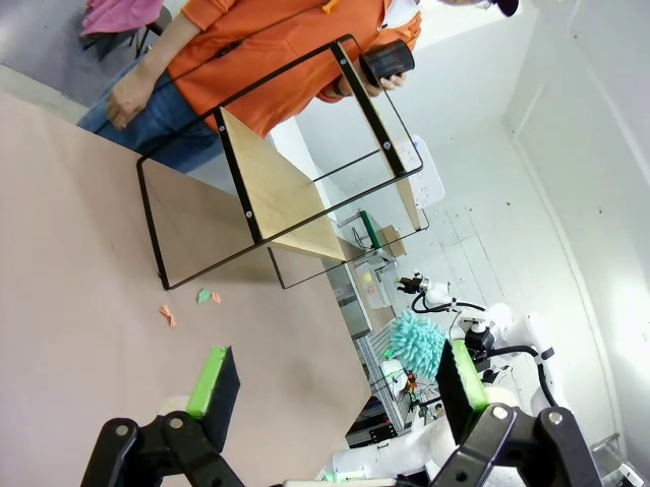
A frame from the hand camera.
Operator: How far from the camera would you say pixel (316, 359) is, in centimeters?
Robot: 82.8
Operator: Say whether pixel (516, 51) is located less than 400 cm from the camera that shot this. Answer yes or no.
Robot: Yes.
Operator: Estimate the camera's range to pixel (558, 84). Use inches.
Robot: 84.7
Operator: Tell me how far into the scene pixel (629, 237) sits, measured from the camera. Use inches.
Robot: 80.7
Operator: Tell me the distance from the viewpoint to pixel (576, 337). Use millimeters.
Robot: 3188
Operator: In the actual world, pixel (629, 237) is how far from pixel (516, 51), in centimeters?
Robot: 163.3
